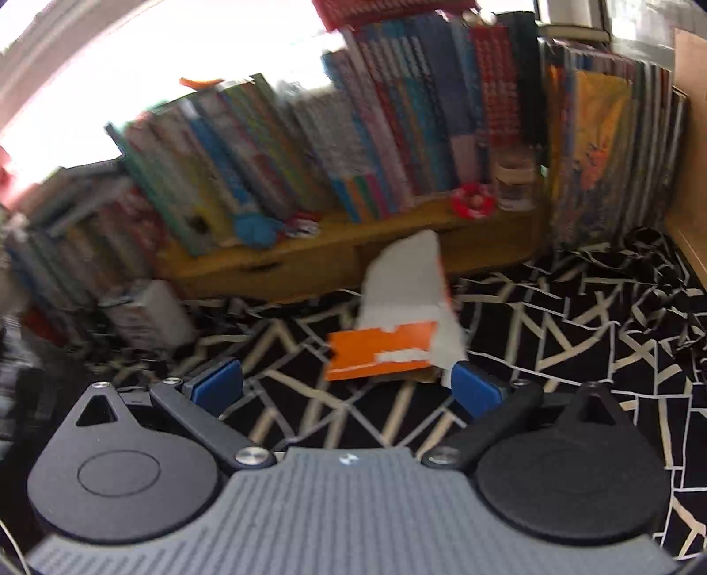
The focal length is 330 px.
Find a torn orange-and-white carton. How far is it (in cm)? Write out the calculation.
Pixel: (389, 336)
Edge pixels: (395, 373), (403, 239)
Apparent size = √((403 - 395)² + (373 - 239)²) = 134 px
Actual size ≈ 14.1 cm
Depth = focal length · actual size / apparent size = 330 · 14.1 / 134 = 34.7 cm
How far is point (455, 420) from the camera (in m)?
0.276
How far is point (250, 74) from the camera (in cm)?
31.7
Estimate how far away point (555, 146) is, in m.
0.290
